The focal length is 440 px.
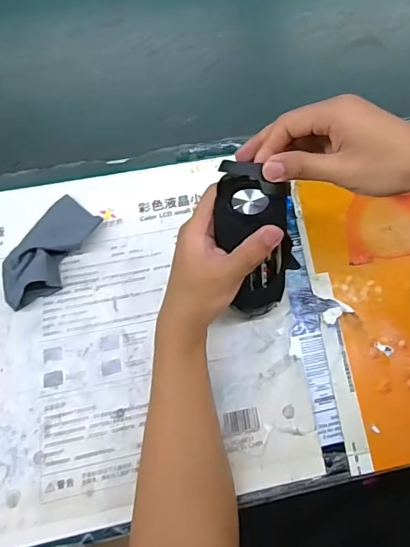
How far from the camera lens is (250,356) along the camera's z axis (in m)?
0.487

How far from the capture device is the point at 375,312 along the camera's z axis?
0.480 meters

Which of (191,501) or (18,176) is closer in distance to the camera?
(191,501)

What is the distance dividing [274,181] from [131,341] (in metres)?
0.257

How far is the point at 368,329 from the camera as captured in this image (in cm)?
47.7

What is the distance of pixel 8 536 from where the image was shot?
0.484 m

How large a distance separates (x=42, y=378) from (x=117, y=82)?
1.416ft

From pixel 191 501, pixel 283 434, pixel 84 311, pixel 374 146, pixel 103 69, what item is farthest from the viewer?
pixel 103 69

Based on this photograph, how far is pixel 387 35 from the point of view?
1.933ft

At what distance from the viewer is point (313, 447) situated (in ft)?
1.513

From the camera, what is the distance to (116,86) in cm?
66.5

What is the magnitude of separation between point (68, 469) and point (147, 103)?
47.0 cm

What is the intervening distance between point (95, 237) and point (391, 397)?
14.79 inches

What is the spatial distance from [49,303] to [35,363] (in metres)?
0.063

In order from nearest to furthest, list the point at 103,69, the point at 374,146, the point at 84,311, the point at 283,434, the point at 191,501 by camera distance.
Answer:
the point at 374,146
the point at 191,501
the point at 283,434
the point at 84,311
the point at 103,69

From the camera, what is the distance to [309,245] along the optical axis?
505 mm

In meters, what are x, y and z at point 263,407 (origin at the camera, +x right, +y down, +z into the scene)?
(0.066, 0.135, 0.476)

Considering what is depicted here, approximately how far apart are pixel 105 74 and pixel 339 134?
0.492m

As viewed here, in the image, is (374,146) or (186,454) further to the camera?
(186,454)

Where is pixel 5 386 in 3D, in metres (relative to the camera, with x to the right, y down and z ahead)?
(-0.199, 0.110, 0.517)

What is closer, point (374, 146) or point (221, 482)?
point (374, 146)

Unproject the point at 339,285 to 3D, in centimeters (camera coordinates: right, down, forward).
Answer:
(15.8, 1.2, 49.2)

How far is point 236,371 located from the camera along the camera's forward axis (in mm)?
486
